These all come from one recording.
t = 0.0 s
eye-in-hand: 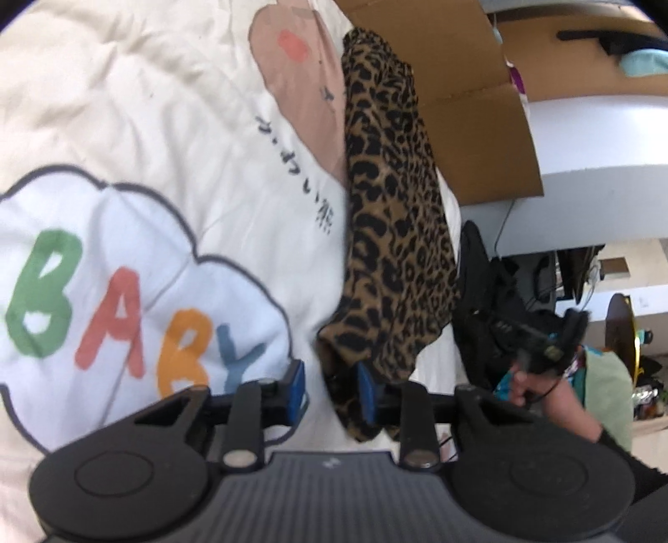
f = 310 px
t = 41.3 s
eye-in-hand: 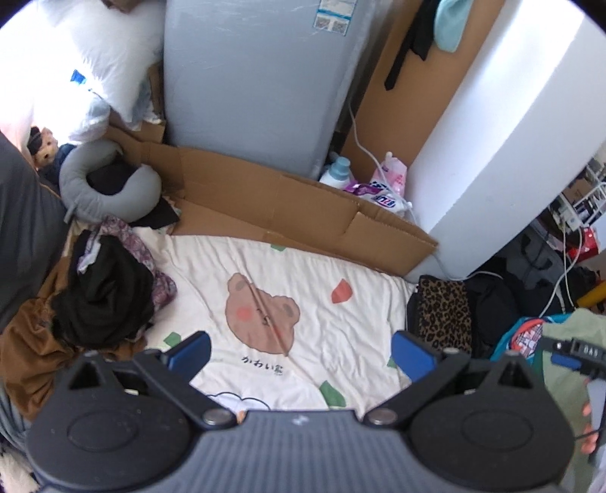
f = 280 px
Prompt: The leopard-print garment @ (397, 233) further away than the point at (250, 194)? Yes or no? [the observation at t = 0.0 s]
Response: yes

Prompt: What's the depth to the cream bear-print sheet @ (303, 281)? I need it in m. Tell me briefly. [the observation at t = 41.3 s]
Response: It's about 0.698 meters away.

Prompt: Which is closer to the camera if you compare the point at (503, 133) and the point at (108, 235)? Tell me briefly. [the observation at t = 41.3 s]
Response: That would be the point at (503, 133).

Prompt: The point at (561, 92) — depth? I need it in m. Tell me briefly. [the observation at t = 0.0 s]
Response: Maybe 0.511 meters.

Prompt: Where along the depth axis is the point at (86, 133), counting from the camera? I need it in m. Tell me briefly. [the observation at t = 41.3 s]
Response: That's 0.475 meters.

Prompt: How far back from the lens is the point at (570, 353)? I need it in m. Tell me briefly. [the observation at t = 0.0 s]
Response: Depth: 0.297 meters.

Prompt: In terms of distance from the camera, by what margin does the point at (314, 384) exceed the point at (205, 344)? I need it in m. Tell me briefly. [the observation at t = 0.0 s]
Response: Depth difference is 0.056 meters.

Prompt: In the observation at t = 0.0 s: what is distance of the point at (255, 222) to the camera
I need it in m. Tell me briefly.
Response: Estimated at 0.165 meters.

